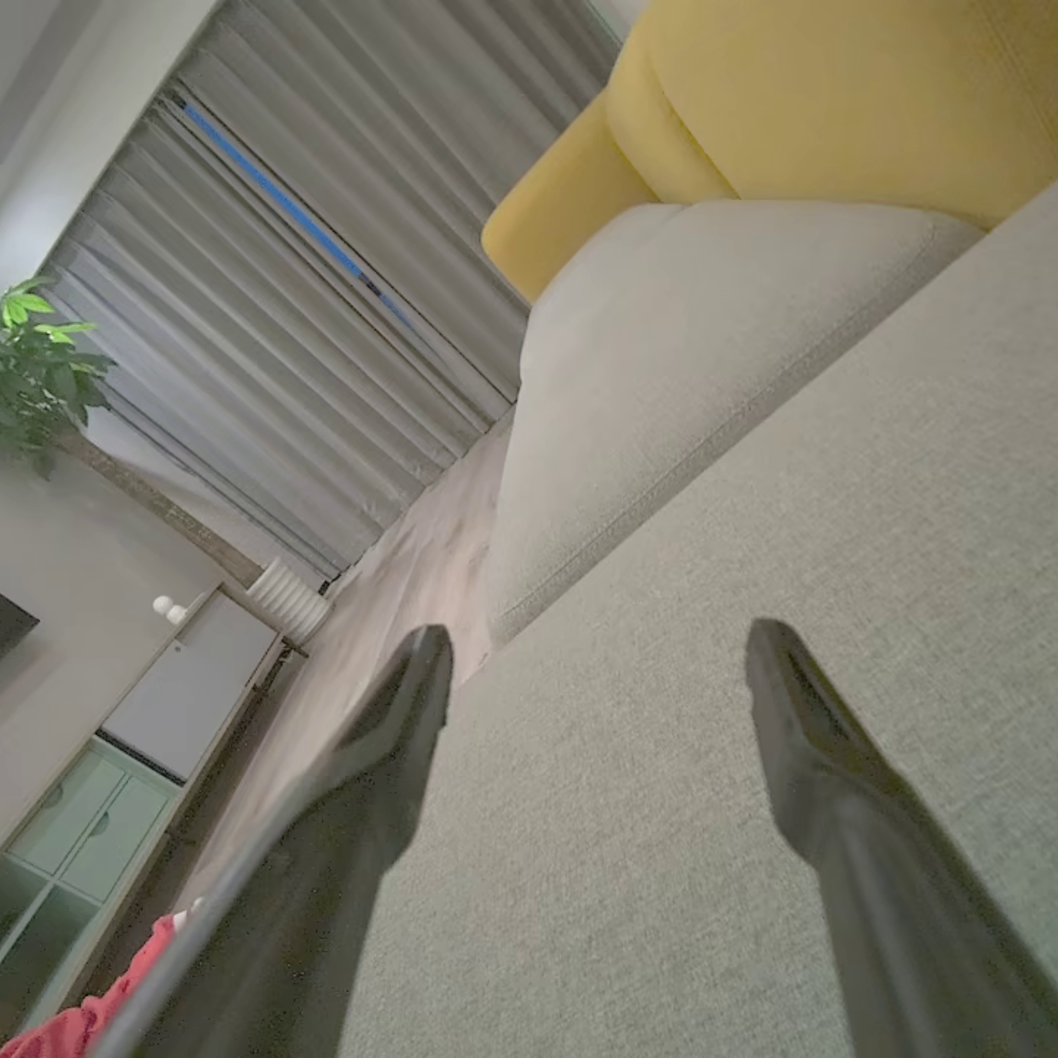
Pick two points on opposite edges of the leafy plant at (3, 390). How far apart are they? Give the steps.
True size ~ 68.5 cm
Edges: (2, 454), (7, 290)
Size in pixels = sqrt((7 - 2)**2 + (454 - 290)**2) = 164 px
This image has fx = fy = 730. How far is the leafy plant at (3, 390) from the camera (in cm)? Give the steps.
Distance = focal length * true size / size in pixels = 730 * 68.5 / 164 = 304.9 cm
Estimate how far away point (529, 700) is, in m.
0.387
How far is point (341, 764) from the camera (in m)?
0.082
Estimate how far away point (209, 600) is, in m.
2.951
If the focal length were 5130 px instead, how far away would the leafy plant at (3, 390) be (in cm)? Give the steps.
Distance = focal length * true size / size in pixels = 5130 * 68.5 / 164 = 2142.7 cm
